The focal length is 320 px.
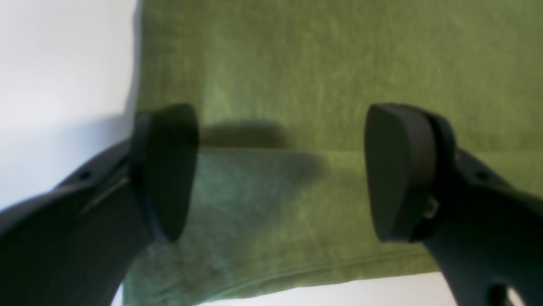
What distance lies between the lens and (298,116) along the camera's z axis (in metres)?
0.143

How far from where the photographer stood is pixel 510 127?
174 millimetres

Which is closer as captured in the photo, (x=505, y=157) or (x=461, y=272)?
(x=461, y=272)

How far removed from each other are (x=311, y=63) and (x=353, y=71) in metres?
0.022

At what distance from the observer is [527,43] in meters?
0.179

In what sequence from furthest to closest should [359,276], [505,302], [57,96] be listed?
[359,276] > [57,96] > [505,302]

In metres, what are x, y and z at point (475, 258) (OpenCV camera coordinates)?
(0.046, 0.024, 0.070)

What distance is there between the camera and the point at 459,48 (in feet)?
0.545

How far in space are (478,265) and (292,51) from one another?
0.107 metres

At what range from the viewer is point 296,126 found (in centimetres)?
14.2

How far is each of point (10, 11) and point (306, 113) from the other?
11.5 cm

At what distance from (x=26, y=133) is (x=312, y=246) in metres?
0.118

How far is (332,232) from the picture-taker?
0.146m

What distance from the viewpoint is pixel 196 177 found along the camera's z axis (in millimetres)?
131

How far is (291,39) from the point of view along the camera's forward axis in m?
0.142

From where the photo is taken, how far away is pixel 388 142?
0.087 metres

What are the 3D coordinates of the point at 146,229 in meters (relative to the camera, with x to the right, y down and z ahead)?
(-0.032, 0.020, 0.087)

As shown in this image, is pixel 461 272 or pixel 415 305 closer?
pixel 461 272

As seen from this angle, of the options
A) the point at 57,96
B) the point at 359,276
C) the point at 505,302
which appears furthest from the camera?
the point at 359,276

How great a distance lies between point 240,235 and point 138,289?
0.042m

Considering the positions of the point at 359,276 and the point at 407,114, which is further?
the point at 359,276

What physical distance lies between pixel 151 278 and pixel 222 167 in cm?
4.9

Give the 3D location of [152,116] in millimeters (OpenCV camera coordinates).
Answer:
(-30, -9, 83)
